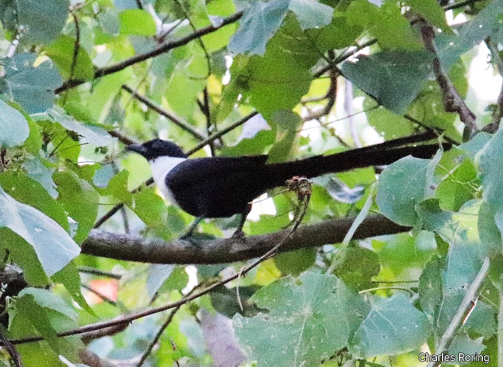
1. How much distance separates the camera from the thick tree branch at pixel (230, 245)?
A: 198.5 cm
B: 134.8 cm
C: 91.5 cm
C
